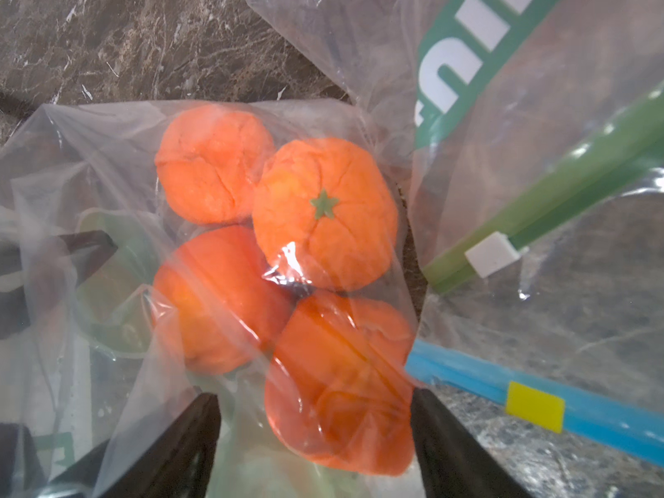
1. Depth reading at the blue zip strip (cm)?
7.7
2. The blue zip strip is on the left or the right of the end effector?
right
